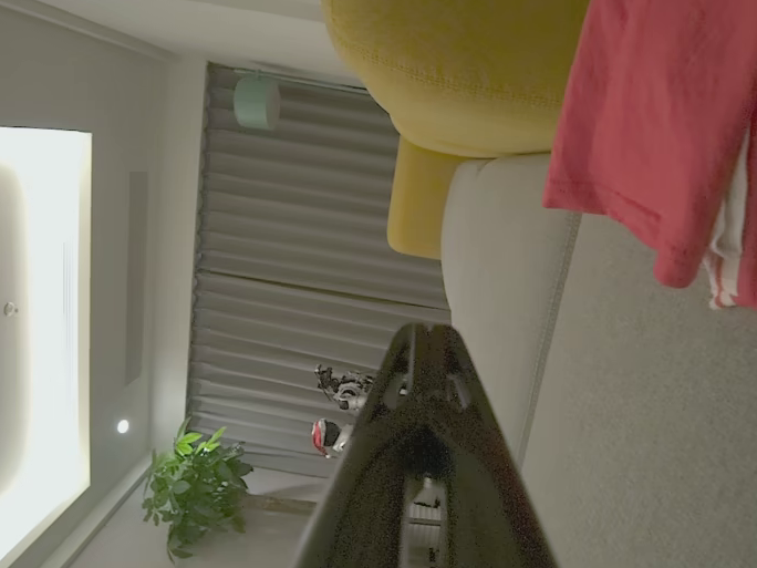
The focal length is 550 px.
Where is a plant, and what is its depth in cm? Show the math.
Location: (194, 491)
Edges: (146, 485), (241, 499)
Apparent span = sqrt((241 - 146)**2 + (499 - 485)**2) = 96 px
Real span ~ 60.3 cm
Distance from the camera = focal length * real span / apparent span = 550 * 60.3 / 96 = 345.5 cm
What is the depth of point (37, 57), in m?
2.506
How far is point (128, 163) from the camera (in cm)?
340.9
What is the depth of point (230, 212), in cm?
389.3
